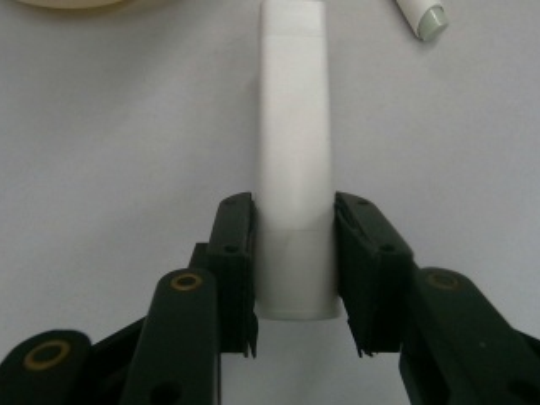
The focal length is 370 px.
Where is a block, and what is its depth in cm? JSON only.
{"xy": [296, 169], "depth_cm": 8.2}
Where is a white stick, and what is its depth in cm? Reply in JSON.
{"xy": [424, 17], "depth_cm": 13.6}
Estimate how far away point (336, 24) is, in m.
0.14
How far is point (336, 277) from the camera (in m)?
0.08
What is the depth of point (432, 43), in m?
0.15
